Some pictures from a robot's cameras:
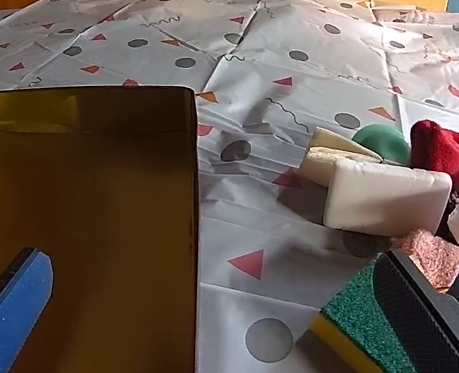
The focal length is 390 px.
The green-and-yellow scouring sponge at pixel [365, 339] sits 20.7 cm from the camera.
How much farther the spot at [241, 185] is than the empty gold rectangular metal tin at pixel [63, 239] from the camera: 5.7 cm.
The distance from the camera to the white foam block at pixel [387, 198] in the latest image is 27.9 cm.
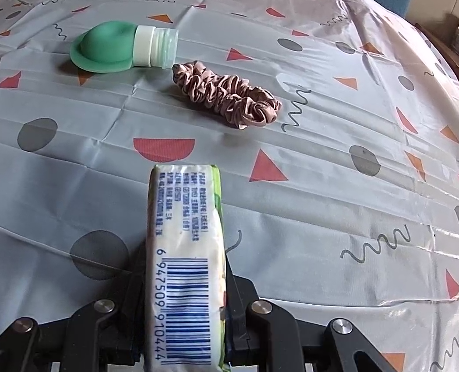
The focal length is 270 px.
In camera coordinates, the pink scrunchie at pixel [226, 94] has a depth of 18.4 cm.
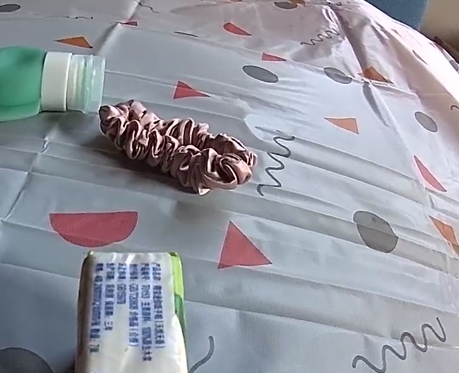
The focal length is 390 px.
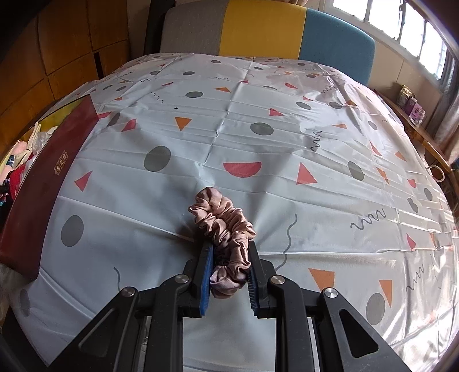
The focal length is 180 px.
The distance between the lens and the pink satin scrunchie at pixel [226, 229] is 11.7 cm.
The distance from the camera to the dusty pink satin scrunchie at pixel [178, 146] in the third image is 19.6 cm.
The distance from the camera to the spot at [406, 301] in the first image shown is 9.1 cm.
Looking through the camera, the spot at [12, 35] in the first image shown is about 56.7 cm away.
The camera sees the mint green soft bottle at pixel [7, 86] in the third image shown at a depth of 17.9 cm.
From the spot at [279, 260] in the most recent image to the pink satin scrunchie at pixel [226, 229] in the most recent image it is 4.7 cm.
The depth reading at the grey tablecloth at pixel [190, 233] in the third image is 17.0 cm.
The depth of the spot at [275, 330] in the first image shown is 24.0 cm.
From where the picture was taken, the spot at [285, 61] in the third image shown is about 36.8 cm away.
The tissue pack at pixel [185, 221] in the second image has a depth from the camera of 8.5 cm.
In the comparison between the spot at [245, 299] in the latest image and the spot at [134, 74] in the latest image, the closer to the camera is the spot at [245, 299] in the latest image.
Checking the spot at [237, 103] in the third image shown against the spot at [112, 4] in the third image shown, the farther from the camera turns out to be the spot at [112, 4] in the third image shown.
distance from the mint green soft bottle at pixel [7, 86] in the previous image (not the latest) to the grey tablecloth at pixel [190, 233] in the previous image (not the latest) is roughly 12.5 cm
